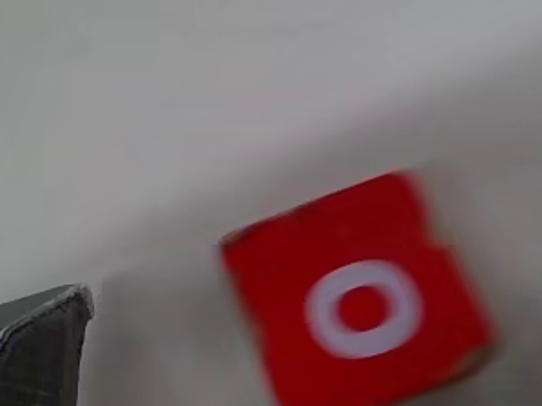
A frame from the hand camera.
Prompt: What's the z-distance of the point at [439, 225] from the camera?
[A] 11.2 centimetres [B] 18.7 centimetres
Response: A

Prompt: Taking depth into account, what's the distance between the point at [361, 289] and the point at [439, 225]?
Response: 2.1 centimetres.

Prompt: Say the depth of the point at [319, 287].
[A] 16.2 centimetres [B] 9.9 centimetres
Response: B

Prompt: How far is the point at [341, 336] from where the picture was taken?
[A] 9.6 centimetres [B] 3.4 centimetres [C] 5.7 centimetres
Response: A

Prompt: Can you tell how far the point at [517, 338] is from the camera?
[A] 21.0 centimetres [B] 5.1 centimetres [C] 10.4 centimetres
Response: C

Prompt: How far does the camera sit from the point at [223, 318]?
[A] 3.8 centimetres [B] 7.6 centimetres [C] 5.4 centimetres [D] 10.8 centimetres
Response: D

